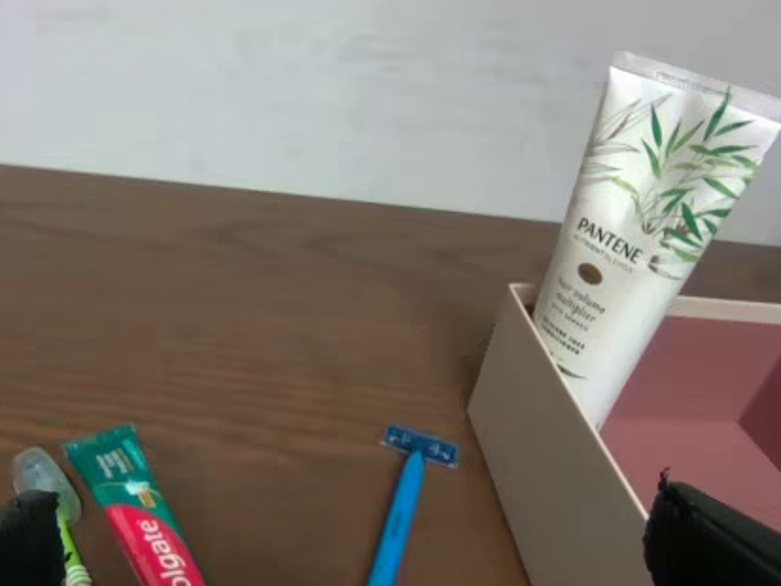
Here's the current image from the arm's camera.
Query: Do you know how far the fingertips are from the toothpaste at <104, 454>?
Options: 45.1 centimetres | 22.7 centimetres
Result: 22.7 centimetres
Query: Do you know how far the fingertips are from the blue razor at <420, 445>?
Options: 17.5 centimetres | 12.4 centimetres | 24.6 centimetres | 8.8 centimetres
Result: 24.6 centimetres
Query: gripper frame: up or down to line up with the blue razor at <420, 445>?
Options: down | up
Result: down
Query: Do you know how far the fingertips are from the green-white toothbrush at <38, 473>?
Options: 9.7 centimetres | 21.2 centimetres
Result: 21.2 centimetres
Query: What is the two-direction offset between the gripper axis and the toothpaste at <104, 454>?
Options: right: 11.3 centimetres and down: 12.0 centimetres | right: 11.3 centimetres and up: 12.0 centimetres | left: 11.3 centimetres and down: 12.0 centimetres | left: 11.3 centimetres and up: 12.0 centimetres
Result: left: 11.3 centimetres and down: 12.0 centimetres
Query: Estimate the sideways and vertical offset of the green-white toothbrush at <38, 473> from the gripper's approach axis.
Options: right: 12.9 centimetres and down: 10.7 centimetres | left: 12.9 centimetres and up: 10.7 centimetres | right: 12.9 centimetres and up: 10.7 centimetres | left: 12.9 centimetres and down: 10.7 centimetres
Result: left: 12.9 centimetres and down: 10.7 centimetres
